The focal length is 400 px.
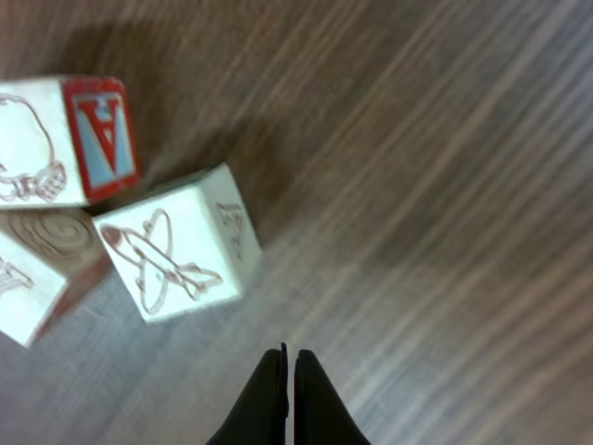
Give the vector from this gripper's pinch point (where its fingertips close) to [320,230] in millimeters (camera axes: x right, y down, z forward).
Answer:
(9, -32, 28)

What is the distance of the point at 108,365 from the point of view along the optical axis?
0.484 ft

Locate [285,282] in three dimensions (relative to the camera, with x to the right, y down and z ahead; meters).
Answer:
(-0.003, 0.019, 0.130)

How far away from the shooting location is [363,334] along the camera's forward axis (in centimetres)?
13.3

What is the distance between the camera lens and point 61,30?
111 millimetres

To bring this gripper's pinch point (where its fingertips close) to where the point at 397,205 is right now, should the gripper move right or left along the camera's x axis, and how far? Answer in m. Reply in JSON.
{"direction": "right", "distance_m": 0.031}

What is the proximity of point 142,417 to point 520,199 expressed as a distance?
0.154 meters

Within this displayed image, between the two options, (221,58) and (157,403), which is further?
(157,403)

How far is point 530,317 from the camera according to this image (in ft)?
0.411

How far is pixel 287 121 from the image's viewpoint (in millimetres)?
114

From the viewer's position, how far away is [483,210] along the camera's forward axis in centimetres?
11.7

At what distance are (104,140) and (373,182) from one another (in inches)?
2.92

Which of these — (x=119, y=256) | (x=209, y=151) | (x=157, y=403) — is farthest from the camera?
(x=157, y=403)

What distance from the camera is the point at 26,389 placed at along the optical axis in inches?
6.12

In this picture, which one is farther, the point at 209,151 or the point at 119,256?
the point at 209,151

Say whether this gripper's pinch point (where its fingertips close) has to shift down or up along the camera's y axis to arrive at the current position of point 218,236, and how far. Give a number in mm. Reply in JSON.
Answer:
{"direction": "up", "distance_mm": 31}

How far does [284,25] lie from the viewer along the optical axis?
10.6cm

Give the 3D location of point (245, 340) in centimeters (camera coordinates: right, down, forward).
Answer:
(-1.8, 4.1, 13.8)

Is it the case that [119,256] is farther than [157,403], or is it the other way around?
[157,403]

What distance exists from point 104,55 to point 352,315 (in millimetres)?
109

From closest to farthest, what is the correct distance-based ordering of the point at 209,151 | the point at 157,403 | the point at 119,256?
the point at 119,256, the point at 209,151, the point at 157,403

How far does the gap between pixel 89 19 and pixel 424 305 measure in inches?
5.12

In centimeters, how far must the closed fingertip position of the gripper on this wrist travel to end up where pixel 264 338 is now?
4.4

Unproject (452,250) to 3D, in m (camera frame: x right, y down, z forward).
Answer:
(0.047, 0.008, 0.121)

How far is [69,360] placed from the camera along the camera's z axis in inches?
5.85

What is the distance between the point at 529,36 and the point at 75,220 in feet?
0.442
